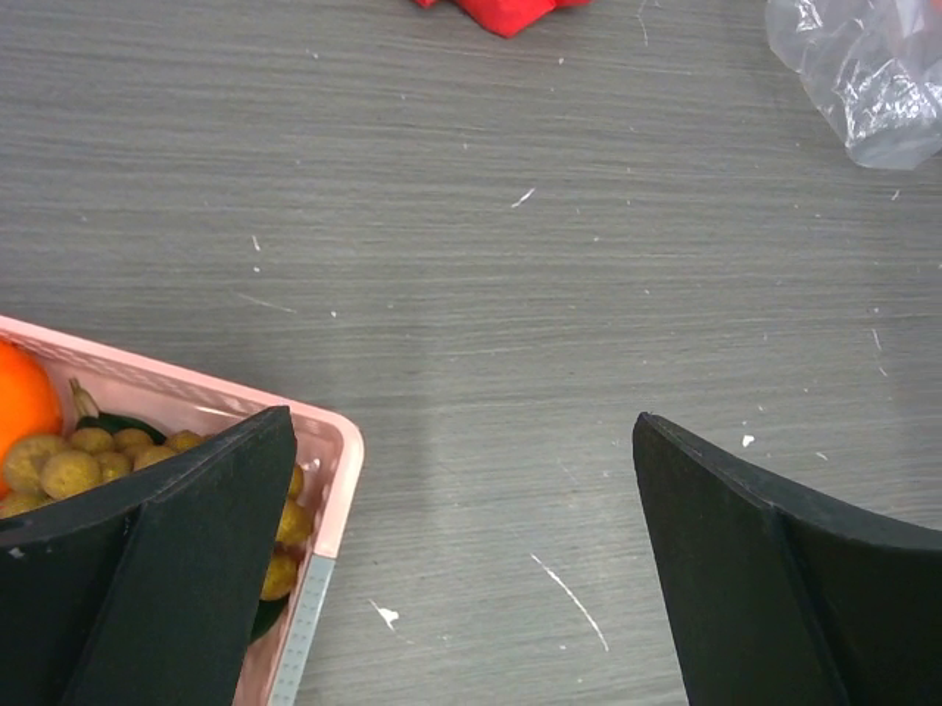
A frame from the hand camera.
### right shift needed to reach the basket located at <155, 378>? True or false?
False.

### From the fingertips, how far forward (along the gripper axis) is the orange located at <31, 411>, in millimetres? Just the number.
70

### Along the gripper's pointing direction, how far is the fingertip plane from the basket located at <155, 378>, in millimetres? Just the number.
88

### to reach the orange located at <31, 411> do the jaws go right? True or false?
False.

